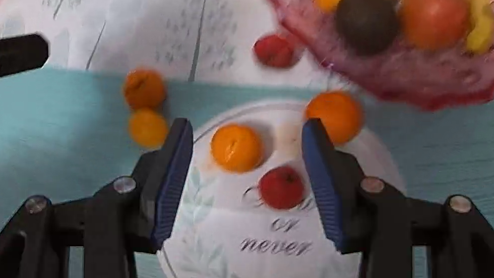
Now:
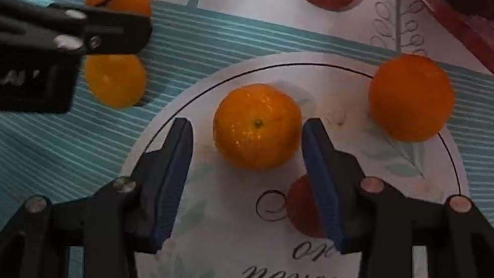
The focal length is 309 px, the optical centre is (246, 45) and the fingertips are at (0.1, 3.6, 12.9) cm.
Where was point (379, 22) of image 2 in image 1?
[314, 72]
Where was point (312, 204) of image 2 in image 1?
[278, 193]
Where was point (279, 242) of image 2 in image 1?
[261, 220]
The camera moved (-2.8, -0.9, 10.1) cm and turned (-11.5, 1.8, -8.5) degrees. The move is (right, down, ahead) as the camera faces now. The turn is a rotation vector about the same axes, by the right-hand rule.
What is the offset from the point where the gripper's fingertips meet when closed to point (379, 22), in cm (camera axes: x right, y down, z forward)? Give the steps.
In image 1: (314, 72)
Lens distortion: too large to triangulate
Estimated depth ~ 17.7 cm
Right of the camera ~ 8.1 cm
Down from the camera ~ -1.4 cm
From the fingertips = (right, down, depth) - fingertips = (8.1, -1.4, 17.7) - (0.1, 3.6, 12.9) = (8.0, -5.0, 4.8) cm
Would the fingertips close on that exact spot? no
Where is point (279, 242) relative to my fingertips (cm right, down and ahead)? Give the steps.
In image 1: (261, 220)
Lens distortion: noticeable, but triangulation still works here
Without the rotation = (261, 220) rotated by (11.5, -1.8, 8.5) degrees = (231, 145)
Parallax in y = 145 - 242 = -97 px
Pixels from centre = 145 - 45 = 100 px
Depth = (focal length * move down - pixels from centre * move ahead) / parallax = (309 * (-0.9) - 100 * 10.1) / (-97) = (-278.1 - 1010) / (-97) = -1288.1 / (-97) = 13.3 cm
Right of the camera ~ 1.6 cm
Down from the camera ~ 10.0 cm
From the fingertips = (right, down, depth) - fingertips = (1.6, 10.0, 13.3) - (0.1, 3.6, 12.9) = (1.5, 6.4, 0.4) cm
Would the fingertips close on that exact spot? no
